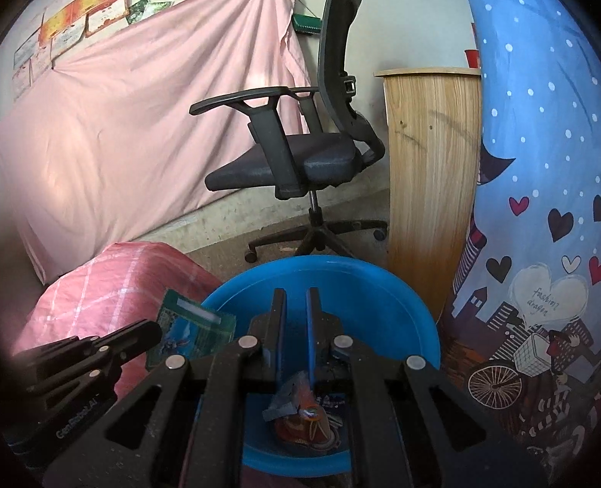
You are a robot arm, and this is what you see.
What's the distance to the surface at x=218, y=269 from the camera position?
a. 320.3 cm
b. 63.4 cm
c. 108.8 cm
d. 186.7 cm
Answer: c. 108.8 cm
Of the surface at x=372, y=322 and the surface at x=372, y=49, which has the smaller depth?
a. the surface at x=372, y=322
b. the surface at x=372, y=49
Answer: a. the surface at x=372, y=322
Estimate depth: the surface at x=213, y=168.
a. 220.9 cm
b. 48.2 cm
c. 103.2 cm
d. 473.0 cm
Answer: c. 103.2 cm
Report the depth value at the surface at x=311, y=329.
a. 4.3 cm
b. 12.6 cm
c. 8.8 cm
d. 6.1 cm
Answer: c. 8.8 cm
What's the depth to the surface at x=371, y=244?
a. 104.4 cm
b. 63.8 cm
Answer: a. 104.4 cm
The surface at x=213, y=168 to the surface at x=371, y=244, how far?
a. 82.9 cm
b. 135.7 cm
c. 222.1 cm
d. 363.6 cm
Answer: a. 82.9 cm
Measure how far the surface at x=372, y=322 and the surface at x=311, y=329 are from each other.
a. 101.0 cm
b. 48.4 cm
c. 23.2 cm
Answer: c. 23.2 cm
